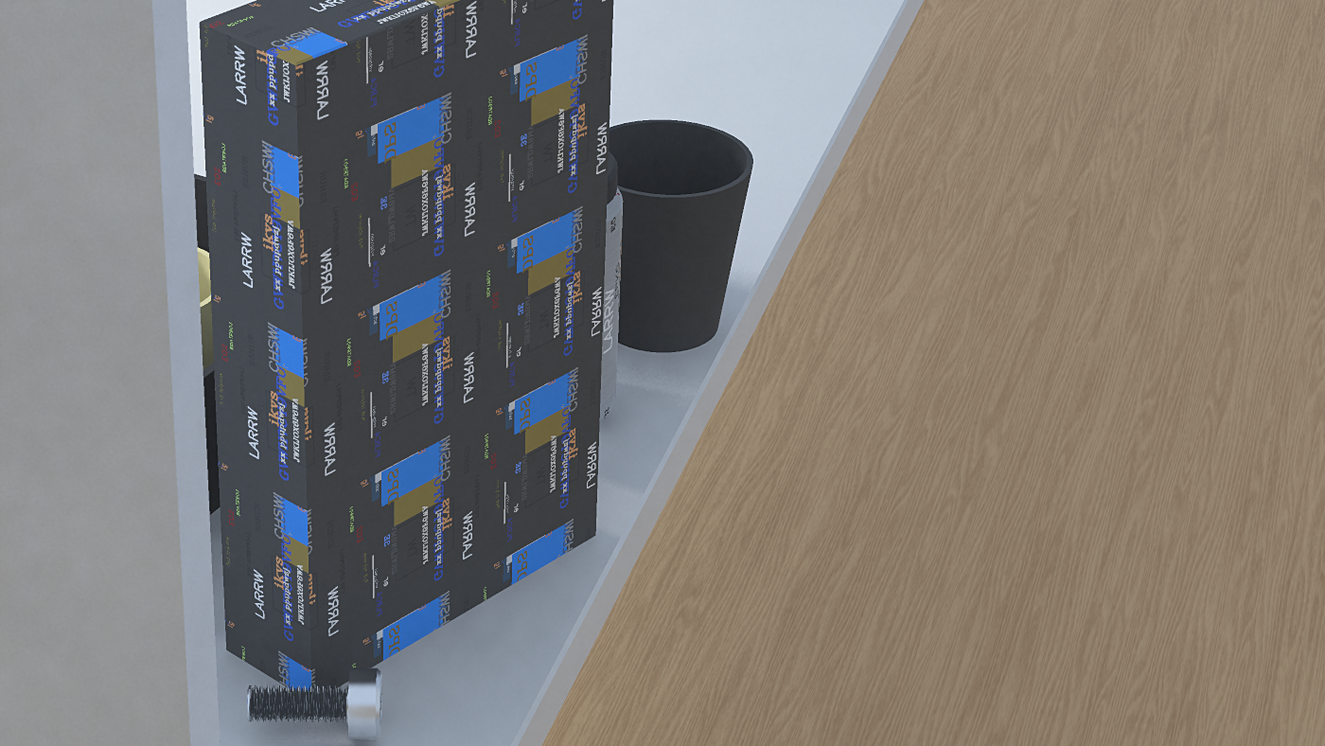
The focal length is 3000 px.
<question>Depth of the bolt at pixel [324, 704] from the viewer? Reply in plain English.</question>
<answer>From where the picture was taken, the bolt at pixel [324, 704] is about 1.26 m away.</answer>
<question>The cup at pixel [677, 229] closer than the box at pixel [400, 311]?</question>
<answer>No.</answer>
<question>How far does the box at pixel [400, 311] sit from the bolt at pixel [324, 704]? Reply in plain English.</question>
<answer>The distance separating the bolt at pixel [324, 704] and the box at pixel [400, 311] is roughly 0.17 m.</answer>
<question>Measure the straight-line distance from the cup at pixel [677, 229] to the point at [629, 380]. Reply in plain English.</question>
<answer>The direct distance between the cup at pixel [677, 229] and the point at [629, 380] works out to 0.08 m.</answer>
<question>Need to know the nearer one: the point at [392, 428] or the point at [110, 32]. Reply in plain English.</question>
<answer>Between the point at [392, 428] and the point at [110, 32], the one that comes first in depth is the point at [110, 32].</answer>
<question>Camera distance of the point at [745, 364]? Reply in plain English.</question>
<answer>The point at [745, 364] sits 2.74 m from the camera.</answer>
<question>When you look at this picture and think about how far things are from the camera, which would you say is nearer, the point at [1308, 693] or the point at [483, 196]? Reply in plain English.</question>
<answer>Between the point at [483, 196] and the point at [1308, 693], the nearer to the camera turns out to be the point at [483, 196].</answer>
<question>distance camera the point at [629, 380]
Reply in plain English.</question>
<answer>The point at [629, 380] sits 1.53 m from the camera.</answer>
